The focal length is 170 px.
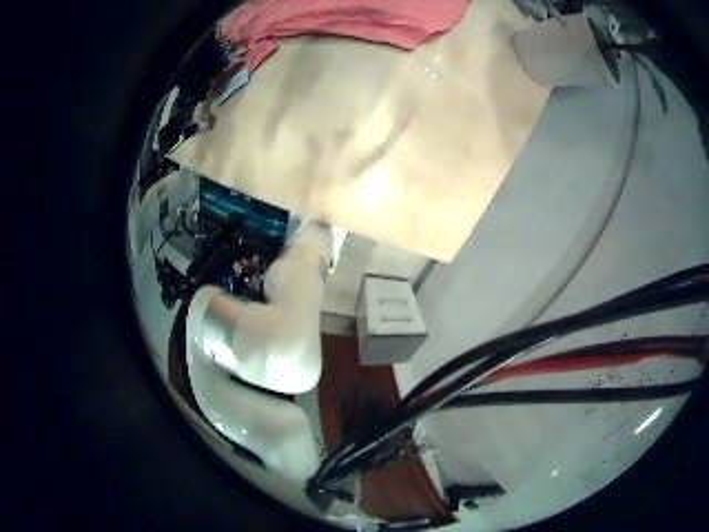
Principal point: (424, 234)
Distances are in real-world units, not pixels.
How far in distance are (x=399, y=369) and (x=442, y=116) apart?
1.575 meters

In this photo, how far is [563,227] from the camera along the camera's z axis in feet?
1.889

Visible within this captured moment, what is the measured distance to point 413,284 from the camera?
142.9 cm

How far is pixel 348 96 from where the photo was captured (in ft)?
0.693

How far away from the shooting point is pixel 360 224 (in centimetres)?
33.2

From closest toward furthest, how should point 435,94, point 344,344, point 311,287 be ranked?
point 311,287 → point 435,94 → point 344,344

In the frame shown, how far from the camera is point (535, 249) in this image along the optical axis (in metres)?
0.667

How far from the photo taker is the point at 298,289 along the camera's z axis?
0.541ft

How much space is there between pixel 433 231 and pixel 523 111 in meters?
0.373

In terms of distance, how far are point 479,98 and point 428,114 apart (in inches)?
4.69

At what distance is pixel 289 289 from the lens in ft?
0.513

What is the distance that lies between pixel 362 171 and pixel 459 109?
224mm

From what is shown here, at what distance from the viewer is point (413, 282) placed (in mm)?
1427

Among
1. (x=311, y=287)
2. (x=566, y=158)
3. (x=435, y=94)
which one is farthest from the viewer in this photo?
(x=566, y=158)

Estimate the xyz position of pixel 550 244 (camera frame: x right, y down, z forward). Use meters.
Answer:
(0.541, 0.046, 0.612)

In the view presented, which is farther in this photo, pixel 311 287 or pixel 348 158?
pixel 348 158

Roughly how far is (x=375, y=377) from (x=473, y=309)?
0.961m

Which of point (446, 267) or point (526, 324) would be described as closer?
point (526, 324)

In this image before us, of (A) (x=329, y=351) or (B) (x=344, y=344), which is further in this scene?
(B) (x=344, y=344)

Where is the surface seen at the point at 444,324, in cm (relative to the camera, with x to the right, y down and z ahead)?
(12.5, 59.7, 101.0)

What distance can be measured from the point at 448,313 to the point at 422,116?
104.9cm

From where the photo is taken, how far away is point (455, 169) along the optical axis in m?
0.334

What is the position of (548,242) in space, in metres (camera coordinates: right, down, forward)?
(0.536, 0.037, 0.622)
